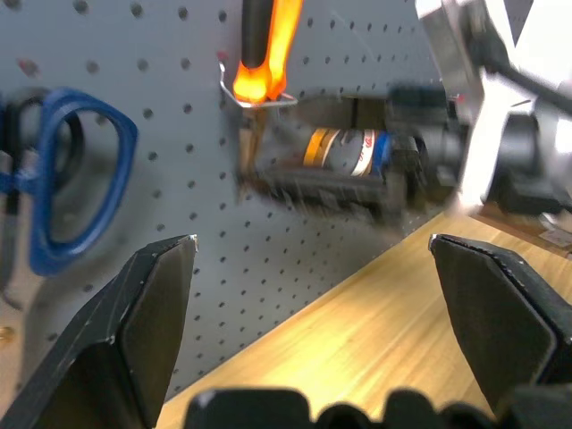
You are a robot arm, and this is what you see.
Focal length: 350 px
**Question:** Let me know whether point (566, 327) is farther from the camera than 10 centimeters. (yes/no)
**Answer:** No

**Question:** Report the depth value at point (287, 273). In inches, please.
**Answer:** 14 inches

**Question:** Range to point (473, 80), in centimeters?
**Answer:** 14 centimeters

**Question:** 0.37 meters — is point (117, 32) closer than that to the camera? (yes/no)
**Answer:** Yes

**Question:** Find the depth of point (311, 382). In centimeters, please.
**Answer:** 33 centimeters

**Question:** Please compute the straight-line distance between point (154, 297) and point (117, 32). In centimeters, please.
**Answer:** 15 centimeters

